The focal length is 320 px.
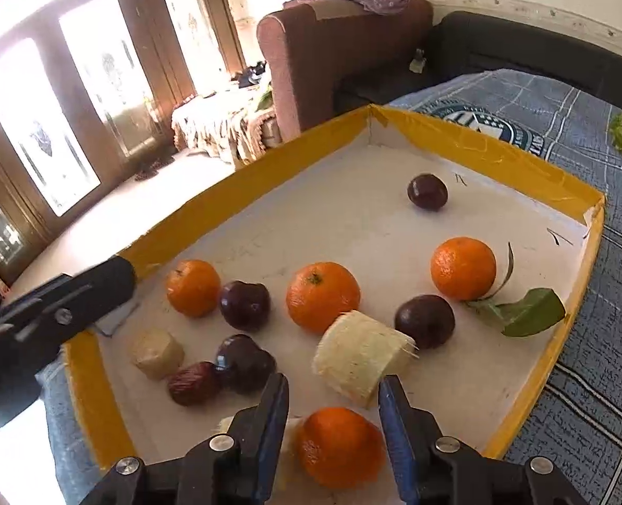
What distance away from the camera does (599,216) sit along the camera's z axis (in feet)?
0.471

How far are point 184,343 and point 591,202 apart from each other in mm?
294

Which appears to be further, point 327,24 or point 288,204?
point 327,24

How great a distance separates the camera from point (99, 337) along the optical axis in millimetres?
186

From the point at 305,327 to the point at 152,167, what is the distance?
2847 millimetres

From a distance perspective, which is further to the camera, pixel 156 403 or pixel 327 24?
pixel 327 24

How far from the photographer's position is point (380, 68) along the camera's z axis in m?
1.312

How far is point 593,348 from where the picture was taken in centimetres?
12.4

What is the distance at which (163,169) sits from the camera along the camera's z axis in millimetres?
2447

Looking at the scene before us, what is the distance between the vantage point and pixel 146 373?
0.159 metres

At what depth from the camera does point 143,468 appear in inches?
2.28

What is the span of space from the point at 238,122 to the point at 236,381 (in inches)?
68.13

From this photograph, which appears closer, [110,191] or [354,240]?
[354,240]

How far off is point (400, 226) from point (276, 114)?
1.340 meters

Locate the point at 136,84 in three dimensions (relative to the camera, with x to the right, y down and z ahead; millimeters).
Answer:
(-1556, -1561, 2271)

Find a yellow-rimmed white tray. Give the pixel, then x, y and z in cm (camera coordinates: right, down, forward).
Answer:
(571, 305), at (11.9, 2.0, 11.0)

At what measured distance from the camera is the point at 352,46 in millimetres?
1171

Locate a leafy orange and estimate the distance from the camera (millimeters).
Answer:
[464,269], 150 millimeters

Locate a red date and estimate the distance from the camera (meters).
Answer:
[193, 383], 0.142 meters

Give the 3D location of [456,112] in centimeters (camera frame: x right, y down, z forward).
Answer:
(17.3, -17.8, 33.8)
